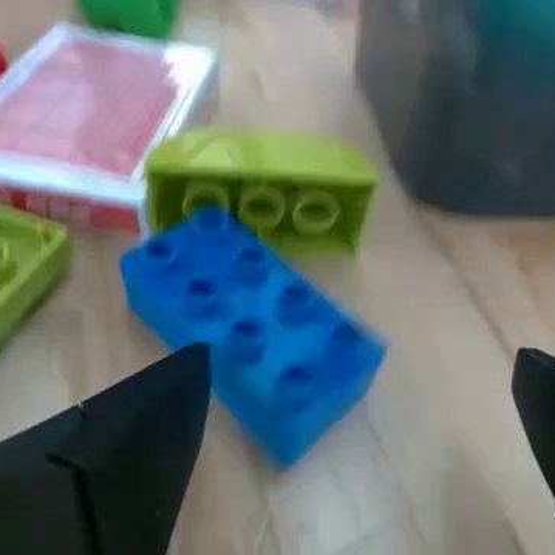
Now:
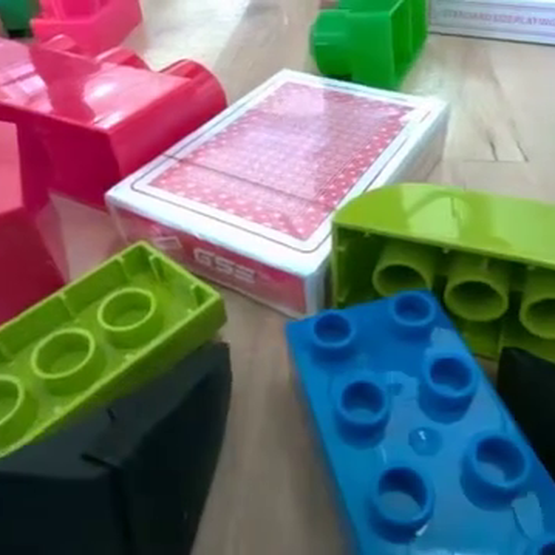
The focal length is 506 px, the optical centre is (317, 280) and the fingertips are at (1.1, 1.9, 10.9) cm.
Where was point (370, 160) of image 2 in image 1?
[163, 106]
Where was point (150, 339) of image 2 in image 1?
[10, 279]
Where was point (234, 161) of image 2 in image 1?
[38, 115]
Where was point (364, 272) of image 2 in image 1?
[174, 206]
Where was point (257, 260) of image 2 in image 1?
[88, 198]
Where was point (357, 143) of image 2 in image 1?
[148, 92]
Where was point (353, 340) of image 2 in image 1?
[178, 254]
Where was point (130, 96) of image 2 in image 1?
out of view
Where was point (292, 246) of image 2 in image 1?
[115, 184]
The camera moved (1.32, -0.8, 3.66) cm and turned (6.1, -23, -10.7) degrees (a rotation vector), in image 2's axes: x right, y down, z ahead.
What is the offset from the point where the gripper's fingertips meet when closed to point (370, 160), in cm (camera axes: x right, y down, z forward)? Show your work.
In image 1: (163, 106)
Lens distortion: small
Corrected for the turn = (163, 106) rotated by (-6.1, 23, 10.7) degrees = (399, 163)
Shift in x = 399 − 370 = 29 px
Pixels from centre = 399 − 317 = 82 px
Depth = (focal length × move right − pixels from centre × move ahead) ÷ shift = (506 × 1.32 − 82 × 3.66) ÷ 29 = (667.92 − 300.12) ÷ 29 = 367.8 ÷ 29 = 12.7 cm
Right of the camera = (x − centre x) × depth ÷ focal length = (370 − 317) × 12.7 ÷ 506 = 1.3 cm
Down from the camera = (y − centre y) × depth ÷ focal length = (160 − 280) × 12.7 ÷ 506 = -3.0 cm
From the fingertips = (right, down, depth) − fingertips = (1.3, -3.0, 12.7) − (1.1, 1.9, 10.9) = (0.2, -4.9, 1.8) cm
Would the fingertips close on that exact spot? no
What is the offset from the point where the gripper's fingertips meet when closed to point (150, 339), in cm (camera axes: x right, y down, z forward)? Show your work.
In image 1: (10, 279)
Lens distortion: small
Corrected for the turn = (10, 279) rotated by (-6.1, 23, 10.7) degrees = (243, 298)
Shift in x = 243 − 150 = 93 px
Pixels from centre = 243 − 317 = -74 px
Depth = (focal length × move right − pixels from centre × move ahead) ÷ shift = (506 × 1.32 − (-74) × 3.66) ÷ 93 = (667.92 − (-270.84)) ÷ 93 = 938.76 ÷ 93 = 10.1 cm
Right of the camera = (x − centre x) × depth ÷ focal length = (150 − 317) × 10.1 ÷ 506 = -3.3 cm
Down from the camera = (y − centre y) × depth ÷ focal length = (339 − 280) × 10.1 ÷ 506 = 1.2 cm
From the fingertips = (right, down, depth) − fingertips = (-3.3, 1.2, 10.1) − (1.1, 1.9, 10.9) = (-4.4, -0.7, -0.8) cm
Would the fingertips close on that exact spot? maybe
